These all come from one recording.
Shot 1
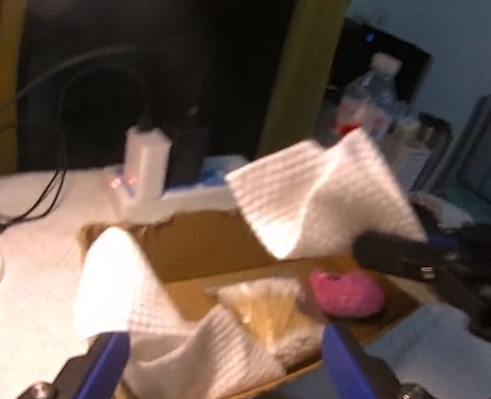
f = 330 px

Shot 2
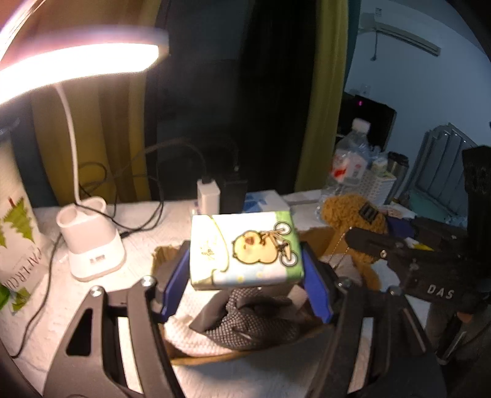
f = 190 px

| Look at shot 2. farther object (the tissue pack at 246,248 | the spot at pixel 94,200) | The spot at pixel 94,200 |
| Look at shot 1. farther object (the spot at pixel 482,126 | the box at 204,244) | The spot at pixel 482,126 |
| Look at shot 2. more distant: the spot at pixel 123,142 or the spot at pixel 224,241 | The spot at pixel 123,142 |
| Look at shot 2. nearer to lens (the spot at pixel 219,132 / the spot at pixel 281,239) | The spot at pixel 281,239 |
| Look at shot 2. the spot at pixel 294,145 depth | 960 millimeters |
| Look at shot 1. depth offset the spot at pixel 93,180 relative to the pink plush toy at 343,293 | 77 millimeters |
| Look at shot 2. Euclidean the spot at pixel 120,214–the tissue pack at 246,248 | 307 millimeters |
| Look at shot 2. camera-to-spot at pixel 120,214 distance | 300 millimeters |
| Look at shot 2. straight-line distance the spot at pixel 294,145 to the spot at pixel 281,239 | 940 millimeters |
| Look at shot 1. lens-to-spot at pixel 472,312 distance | 97 millimeters |
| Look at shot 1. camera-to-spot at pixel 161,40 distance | 699 millimeters |
